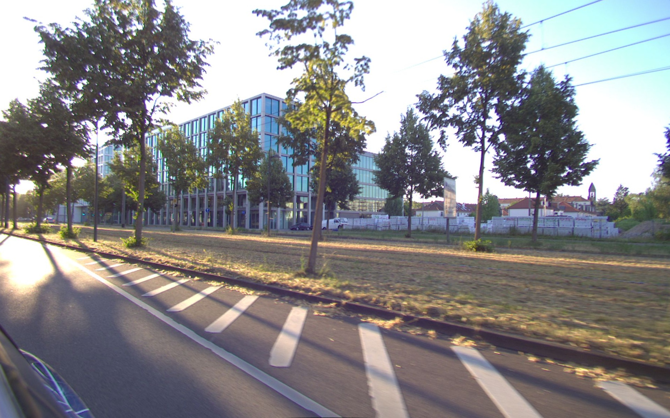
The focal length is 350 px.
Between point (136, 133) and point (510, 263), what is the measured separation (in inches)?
575

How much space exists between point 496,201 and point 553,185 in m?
31.6

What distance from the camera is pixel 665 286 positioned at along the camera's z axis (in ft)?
22.6

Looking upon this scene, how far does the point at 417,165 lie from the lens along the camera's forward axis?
3085cm

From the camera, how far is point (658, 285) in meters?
7.03

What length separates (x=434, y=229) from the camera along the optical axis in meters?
42.1

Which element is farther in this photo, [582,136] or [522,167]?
[522,167]

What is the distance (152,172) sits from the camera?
1619 inches

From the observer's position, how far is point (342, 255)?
13437 millimetres

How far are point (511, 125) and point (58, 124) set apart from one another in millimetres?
23466

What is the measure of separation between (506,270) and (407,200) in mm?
22901

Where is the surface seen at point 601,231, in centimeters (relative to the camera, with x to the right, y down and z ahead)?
(2668, 225, 3423)

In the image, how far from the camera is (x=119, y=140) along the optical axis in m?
13.5

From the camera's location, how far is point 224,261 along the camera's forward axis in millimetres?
10040

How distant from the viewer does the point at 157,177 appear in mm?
41579

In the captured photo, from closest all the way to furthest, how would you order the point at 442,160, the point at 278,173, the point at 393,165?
the point at 442,160 < the point at 393,165 < the point at 278,173

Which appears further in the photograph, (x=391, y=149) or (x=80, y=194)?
(x=80, y=194)

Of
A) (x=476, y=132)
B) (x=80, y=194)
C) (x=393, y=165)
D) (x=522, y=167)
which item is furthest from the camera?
(x=80, y=194)

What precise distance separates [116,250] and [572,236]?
36253 millimetres

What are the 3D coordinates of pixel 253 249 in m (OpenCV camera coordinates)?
(-3.37, 1.78, 15.32)

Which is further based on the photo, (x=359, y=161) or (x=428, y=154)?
(x=428, y=154)

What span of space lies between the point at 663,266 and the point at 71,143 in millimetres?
27136

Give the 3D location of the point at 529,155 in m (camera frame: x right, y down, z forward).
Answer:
(13.98, -3.59, 24.38)
